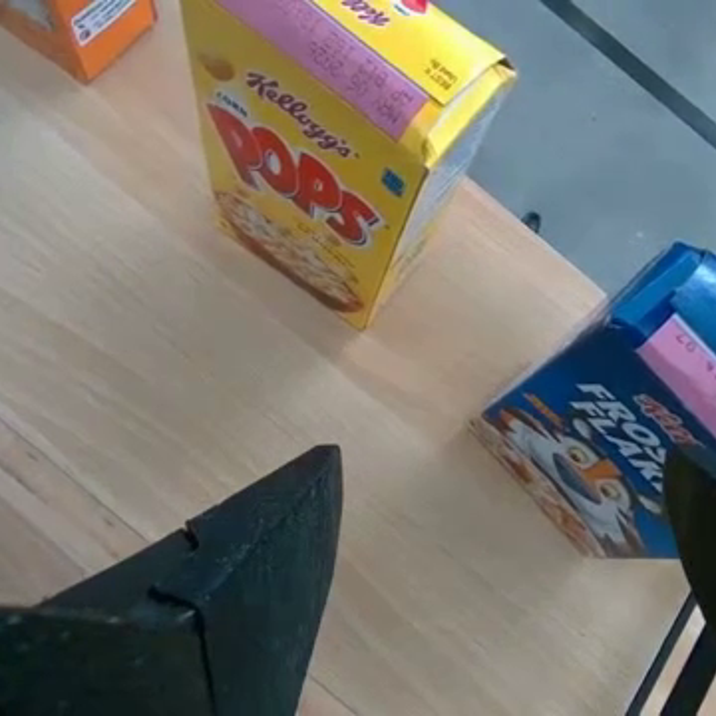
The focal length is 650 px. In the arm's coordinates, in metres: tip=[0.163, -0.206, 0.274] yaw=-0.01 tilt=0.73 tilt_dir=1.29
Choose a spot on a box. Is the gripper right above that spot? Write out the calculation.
Box: at (351, 88)
Going straight down, the gripper lands at: (388, 531)
Gap right in the image ≈ -0.031 m
Gap up in the image ≈ 0.087 m
Image right, in the arm's axes = (cos(yaw), sin(yaw)) = (cos(-0.01), sin(-0.01)) = (1.000, -0.010)
Image up, in the arm's axes = (-sin(yaw), cos(yaw)) = (0.010, 1.000)
Move = gap right × image right + gap up × image up = -0.031 × (1.000, -0.010) + 0.087 × (0.010, 1.000) = (-0.030, 0.087) m
New position = tip + move = (0.163, -0.206) + (-0.030, 0.087) = (0.133, -0.119) m
Length of the move = √((-0.030)² + 0.087²) = 0.092 m
Lined up (within 0.02 m)? 0.092 ≥ 0.02, so no
